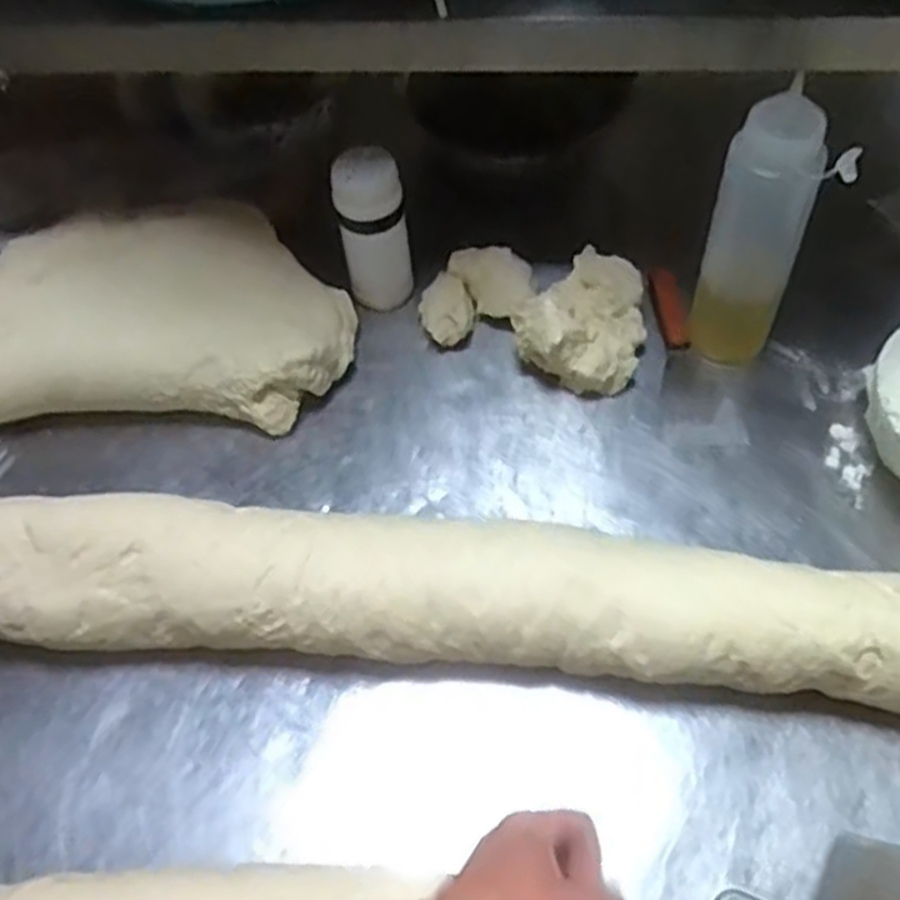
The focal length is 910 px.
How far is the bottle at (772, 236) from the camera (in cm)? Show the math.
Edge pixels: (823, 109), (692, 348)
Real size: about 22.8 cm
Apparent size = sqrt((823 - 692)^2 + (348 - 109)^2) = 273 px
Depth = focal length * real size / apparent size = 910 * 22.8 / 273 = 76.0 cm
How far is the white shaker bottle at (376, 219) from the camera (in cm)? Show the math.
Edge pixels: (357, 146), (393, 309)
Real size: about 15.8 cm
Apparent size = sqrt((393 - 357)^2 + (309 - 146)^2) = 167 px
Depth = focal length * real size / apparent size = 910 * 15.8 / 167 = 86.1 cm
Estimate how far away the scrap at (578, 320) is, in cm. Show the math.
Edge pixels: (588, 245), (588, 394)
Real size: about 13.7 cm
Apparent size = 394 - 245 = 149 px
Depth = focal length * real size / apparent size = 910 * 13.7 / 149 = 83.7 cm
